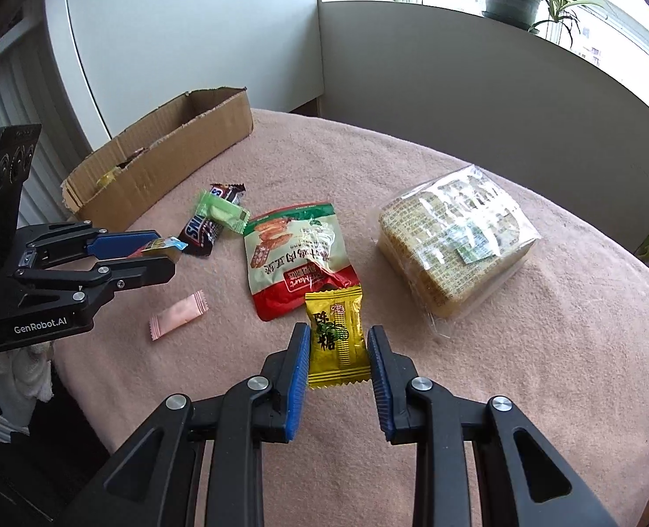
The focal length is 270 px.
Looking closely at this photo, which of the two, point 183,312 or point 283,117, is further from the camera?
point 283,117

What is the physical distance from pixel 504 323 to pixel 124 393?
26.9 cm

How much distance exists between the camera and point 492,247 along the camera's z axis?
14.7cm

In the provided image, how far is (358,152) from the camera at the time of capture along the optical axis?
0.272 metres

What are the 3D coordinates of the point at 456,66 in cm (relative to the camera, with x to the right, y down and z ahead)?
(30.3, -46.4, 45.4)

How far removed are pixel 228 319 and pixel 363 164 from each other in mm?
192

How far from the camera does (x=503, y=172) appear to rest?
576 millimetres

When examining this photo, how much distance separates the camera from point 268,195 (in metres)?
0.241

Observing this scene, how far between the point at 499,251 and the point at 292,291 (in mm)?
136

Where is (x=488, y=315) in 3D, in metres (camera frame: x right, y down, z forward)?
(0.110, 0.035, 0.156)

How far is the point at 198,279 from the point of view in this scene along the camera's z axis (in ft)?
0.621

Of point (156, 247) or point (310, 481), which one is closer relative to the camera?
point (310, 481)

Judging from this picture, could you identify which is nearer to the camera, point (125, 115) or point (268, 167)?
point (268, 167)

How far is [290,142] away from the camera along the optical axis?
0.967ft

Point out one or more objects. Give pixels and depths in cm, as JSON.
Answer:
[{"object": "yellow candy packet", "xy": [337, 337], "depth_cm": 11.3}]

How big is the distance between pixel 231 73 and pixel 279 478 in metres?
0.643

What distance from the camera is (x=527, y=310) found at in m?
0.153

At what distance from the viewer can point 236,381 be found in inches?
5.66
